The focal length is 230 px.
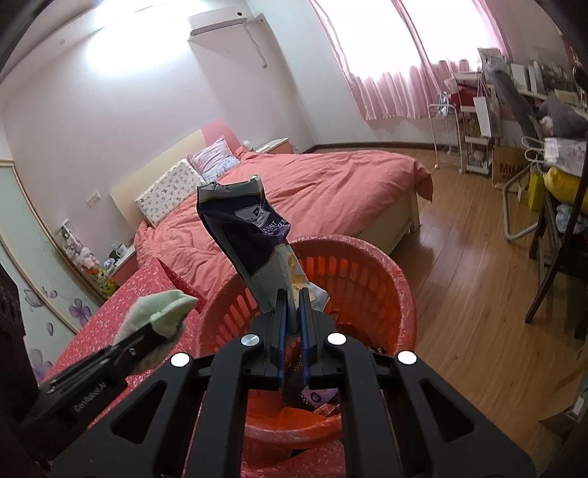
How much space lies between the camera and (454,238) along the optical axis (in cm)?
100.7

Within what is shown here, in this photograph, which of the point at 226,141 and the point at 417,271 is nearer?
the point at 417,271

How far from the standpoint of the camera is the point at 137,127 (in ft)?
5.47

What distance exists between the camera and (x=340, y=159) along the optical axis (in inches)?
45.98

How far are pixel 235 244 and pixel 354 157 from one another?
1.11 meters

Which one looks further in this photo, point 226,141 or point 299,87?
point 299,87

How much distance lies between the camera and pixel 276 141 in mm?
2475

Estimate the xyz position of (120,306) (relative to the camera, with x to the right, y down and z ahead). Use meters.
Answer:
(-0.402, 0.154, 0.395)

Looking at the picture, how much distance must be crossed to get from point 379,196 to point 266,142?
214.9cm

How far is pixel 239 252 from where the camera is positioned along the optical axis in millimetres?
121

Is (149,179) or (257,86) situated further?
(257,86)

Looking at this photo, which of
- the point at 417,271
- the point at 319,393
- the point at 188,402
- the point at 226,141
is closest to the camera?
the point at 188,402

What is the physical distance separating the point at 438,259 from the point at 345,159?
27.49 inches

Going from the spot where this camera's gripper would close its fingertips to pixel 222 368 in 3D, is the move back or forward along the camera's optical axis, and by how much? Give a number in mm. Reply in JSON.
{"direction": "back", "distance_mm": 68}

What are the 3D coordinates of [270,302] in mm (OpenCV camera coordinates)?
(-13, 33, 119)

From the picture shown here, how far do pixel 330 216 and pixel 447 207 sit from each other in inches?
37.22

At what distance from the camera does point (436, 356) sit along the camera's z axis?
2.111 ft

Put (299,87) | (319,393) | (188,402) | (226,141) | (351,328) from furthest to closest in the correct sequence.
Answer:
(299,87) > (226,141) > (351,328) > (319,393) > (188,402)

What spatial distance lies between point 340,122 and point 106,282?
10.265 feet

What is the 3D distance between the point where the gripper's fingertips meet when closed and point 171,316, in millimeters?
90

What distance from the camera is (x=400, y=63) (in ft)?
4.51

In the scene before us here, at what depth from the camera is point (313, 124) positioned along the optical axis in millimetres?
2750

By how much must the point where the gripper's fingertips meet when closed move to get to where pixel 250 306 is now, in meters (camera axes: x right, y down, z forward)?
(-0.071, 0.068, 0.216)

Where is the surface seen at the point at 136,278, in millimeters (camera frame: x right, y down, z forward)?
(-403, 98, 473)

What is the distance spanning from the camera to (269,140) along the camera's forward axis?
2601 millimetres

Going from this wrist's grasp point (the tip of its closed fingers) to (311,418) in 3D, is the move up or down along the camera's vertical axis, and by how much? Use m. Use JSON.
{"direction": "down", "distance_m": 0.117}

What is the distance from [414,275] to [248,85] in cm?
262.8
